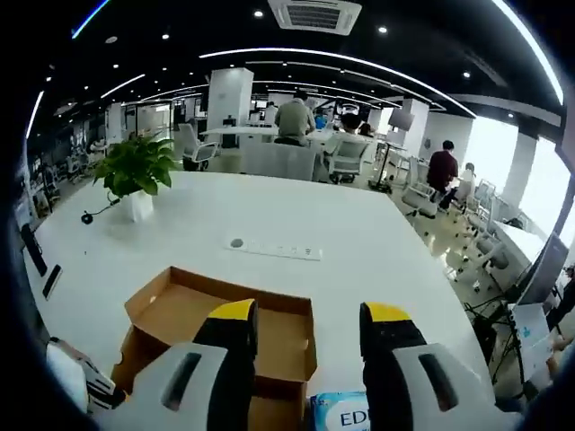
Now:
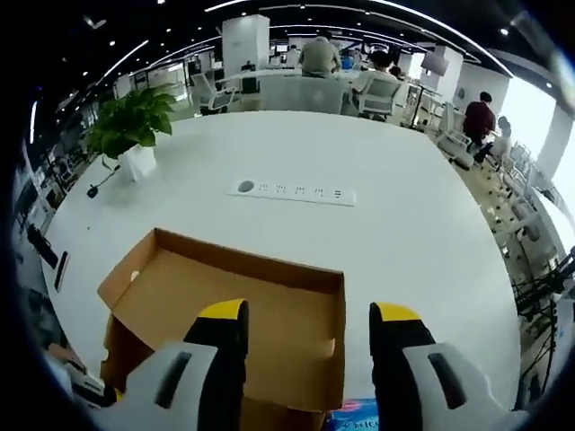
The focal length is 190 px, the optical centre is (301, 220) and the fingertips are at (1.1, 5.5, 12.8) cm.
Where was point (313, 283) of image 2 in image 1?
[289, 307]
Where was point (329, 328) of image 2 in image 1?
[302, 334]
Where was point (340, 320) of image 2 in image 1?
[310, 329]
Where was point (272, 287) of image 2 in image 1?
[262, 311]
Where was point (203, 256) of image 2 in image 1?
[208, 289]
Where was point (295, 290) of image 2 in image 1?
[277, 313]
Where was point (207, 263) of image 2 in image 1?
[211, 294]
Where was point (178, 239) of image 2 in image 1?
[189, 275]
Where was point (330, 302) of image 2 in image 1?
[302, 319]
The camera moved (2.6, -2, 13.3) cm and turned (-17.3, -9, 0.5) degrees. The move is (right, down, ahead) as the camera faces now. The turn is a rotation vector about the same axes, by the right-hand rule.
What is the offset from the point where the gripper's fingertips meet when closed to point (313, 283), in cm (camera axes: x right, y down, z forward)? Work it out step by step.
Same point in image 1: (289, 307)
Lens distortion: too large to triangulate
Depth by eye ≈ 23.5 cm
Right of the camera ≈ 1.5 cm
Down from the camera ≈ 8.1 cm
From the fingertips = (right, down, depth) - fingertips = (1.5, 8.1, 23.5) - (1.1, 5.5, 12.8) = (0.4, 2.6, 10.7) cm
Between the fingers? no
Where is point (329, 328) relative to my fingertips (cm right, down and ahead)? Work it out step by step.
Same point in image 1: (302, 334)
Lens distortion: too large to triangulate
Depth by eye ≈ 19.8 cm
Right of the camera ≈ 3.3 cm
Down from the camera ≈ 12.8 cm
From the fingertips = (right, down, depth) - fingertips = (3.3, 12.8, 19.8) - (1.1, 5.5, 12.8) = (2.2, 7.3, 7.0) cm
Between the fingers? no
